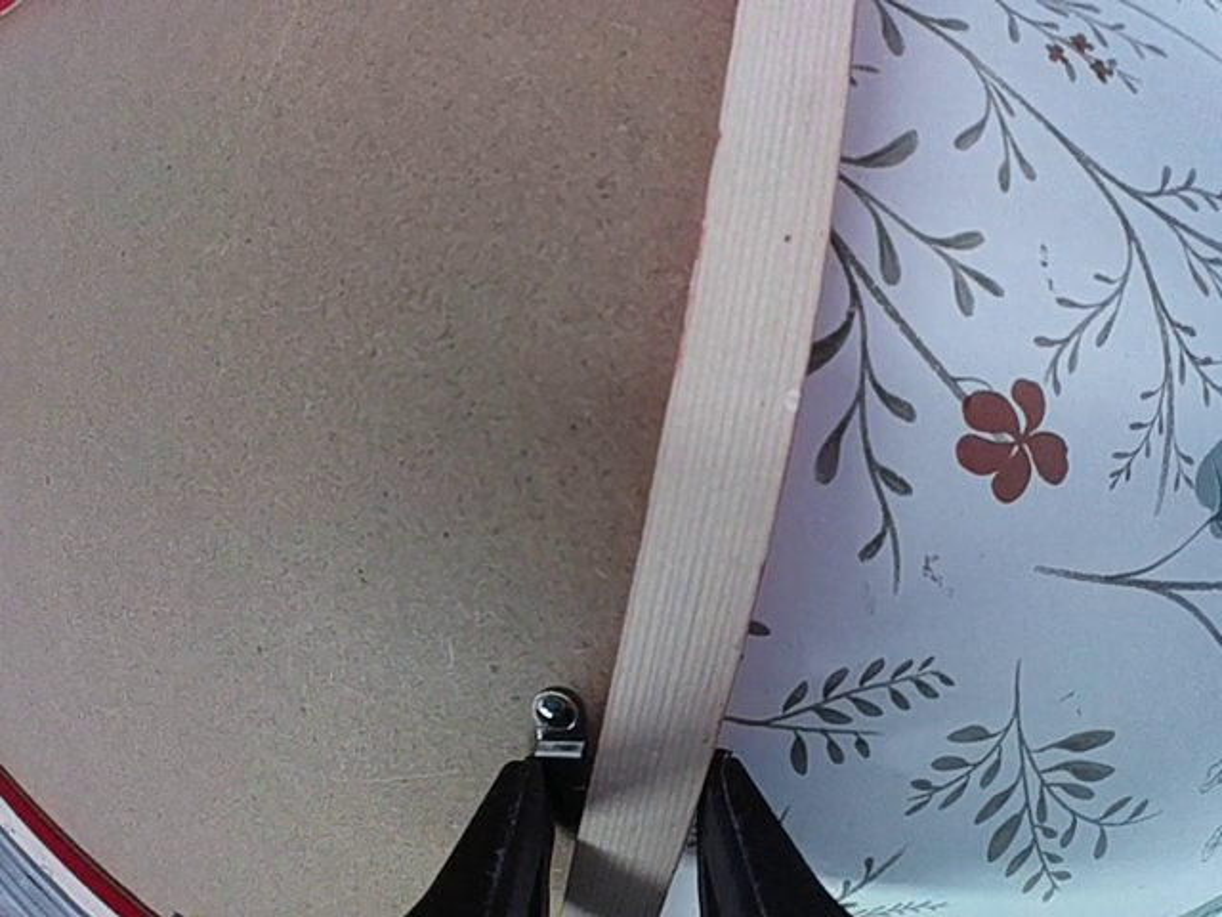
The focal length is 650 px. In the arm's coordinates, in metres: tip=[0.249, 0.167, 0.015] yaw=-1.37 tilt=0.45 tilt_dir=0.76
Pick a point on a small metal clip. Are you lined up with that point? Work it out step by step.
Small metal clip: pixel (556, 719)
Going straight down, the gripper lands at: (622, 788)
Offset right in the image ~ -0.010 m
Offset up in the image ~ 0.011 m
Image right, in the arm's axes = (cos(yaw), sin(yaw)) = (cos(-1.37), sin(-1.37)) = (0.199, -0.980)
Image up, in the arm's axes = (-sin(yaw), cos(yaw)) = (0.980, 0.199)
Move = offset right * image right + offset up * image up = -0.010 * (0.199, -0.980) + 0.011 * (0.980, 0.199) = (0.009, 0.012) m
New position = tip + move = (0.249, 0.167) + (0.009, 0.012) = (0.258, 0.179) m
Distance to move = sqrt(0.009**2 + 0.012**2) = 0.015 m
Lined up (within 0.02 m)? 0.015 < 0.02, so yes
